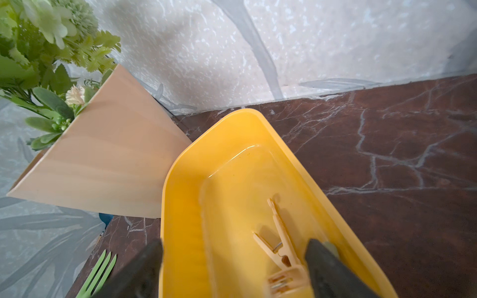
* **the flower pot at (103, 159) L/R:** left
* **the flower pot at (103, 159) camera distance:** 18.6 centimeters
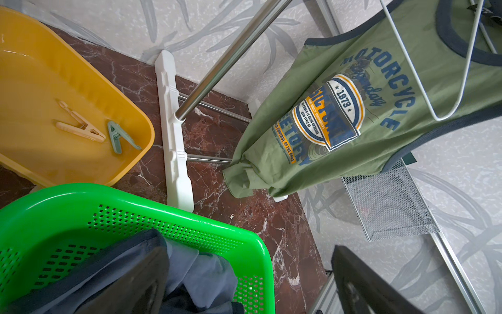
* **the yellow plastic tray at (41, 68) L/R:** left
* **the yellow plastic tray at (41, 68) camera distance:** 27.9 centimeters
